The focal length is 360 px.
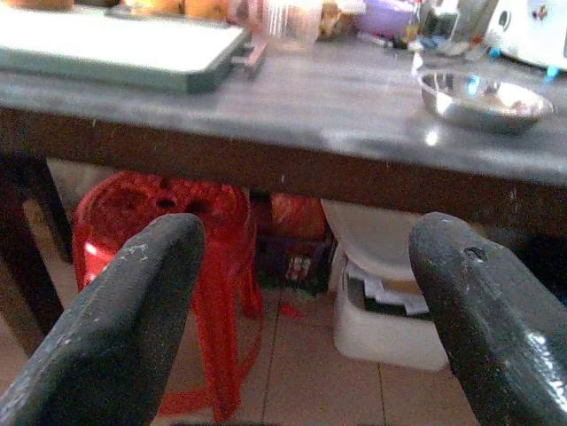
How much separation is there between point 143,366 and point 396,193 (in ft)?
1.014

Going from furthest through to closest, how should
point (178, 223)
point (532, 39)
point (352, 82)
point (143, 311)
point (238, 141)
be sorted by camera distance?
point (532, 39) → point (352, 82) → point (238, 141) → point (178, 223) → point (143, 311)

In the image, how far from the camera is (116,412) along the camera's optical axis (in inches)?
2.29

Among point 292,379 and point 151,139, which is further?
point 292,379

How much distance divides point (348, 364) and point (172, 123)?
0.794 m

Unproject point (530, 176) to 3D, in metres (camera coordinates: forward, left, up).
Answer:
(0.308, -0.211, 0.031)

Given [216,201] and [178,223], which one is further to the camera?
[216,201]

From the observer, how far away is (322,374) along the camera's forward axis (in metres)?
0.878

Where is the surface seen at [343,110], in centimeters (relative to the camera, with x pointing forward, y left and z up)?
(35.8, -5.7, 10.1)

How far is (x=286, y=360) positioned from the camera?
89.7 centimetres

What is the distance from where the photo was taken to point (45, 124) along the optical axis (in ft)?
1.094

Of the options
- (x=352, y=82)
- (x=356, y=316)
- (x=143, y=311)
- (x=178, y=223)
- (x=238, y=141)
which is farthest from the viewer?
(x=356, y=316)

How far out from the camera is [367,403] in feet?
2.747

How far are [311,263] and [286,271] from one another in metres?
0.081

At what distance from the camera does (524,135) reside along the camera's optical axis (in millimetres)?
356

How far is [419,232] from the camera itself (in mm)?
97

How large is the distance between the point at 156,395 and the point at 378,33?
2.463ft

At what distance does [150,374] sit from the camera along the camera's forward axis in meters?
0.066

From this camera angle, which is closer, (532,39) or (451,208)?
(451,208)

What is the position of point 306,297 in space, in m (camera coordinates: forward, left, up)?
(1.048, -0.060, -0.251)

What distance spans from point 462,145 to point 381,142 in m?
0.076

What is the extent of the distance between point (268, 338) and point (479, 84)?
760 millimetres

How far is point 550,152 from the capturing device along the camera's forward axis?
327 millimetres
